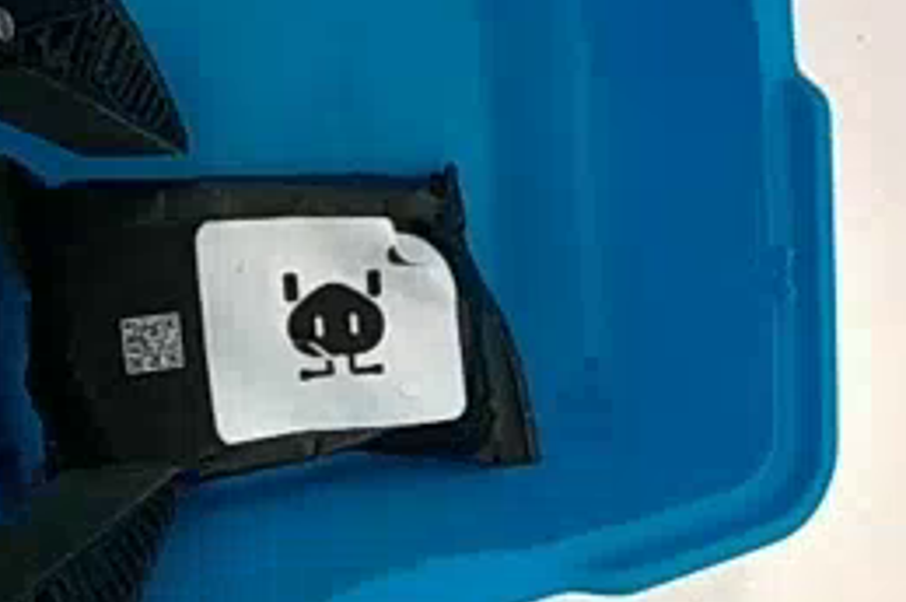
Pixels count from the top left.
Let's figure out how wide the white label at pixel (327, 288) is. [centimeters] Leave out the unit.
6.4
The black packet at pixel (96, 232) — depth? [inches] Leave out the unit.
6.9
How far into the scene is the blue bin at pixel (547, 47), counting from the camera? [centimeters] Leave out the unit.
24.5
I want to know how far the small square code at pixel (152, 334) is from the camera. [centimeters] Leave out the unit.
18.2
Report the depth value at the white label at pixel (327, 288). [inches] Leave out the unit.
7.6
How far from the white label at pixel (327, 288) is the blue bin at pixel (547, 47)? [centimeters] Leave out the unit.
11.5
